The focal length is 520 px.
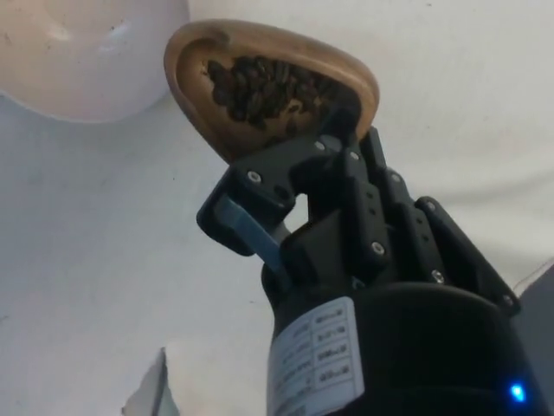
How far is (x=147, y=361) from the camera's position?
0.556 m

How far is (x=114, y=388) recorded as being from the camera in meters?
0.571

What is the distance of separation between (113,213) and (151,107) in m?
0.100

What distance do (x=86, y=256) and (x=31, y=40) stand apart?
0.193 meters

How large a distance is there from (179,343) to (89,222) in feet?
0.605

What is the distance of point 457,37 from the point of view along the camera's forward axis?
0.401 metres

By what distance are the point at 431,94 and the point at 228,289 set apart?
259 mm

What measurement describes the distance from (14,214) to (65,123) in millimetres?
90

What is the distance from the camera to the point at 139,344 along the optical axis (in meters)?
0.536

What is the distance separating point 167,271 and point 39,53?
0.225 metres

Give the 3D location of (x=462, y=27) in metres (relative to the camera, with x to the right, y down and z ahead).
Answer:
(0.137, -0.142, 0.396)

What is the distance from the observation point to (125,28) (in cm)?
33.1

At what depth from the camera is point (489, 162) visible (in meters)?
0.495

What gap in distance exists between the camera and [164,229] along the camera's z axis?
0.450 metres

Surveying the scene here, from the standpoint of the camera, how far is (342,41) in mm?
380

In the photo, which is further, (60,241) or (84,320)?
(84,320)

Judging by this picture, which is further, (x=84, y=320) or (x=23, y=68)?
(x=84, y=320)

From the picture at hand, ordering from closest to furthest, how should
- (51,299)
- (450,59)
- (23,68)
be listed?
(23,68), (450,59), (51,299)

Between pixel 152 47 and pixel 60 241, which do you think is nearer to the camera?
pixel 152 47

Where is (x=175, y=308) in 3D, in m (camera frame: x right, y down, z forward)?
(-0.101, 0.088, 0.515)

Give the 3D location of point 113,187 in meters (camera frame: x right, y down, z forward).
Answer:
(-0.128, -0.023, 0.411)

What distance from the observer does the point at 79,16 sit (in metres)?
0.321

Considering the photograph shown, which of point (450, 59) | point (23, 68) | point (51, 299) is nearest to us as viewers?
point (23, 68)
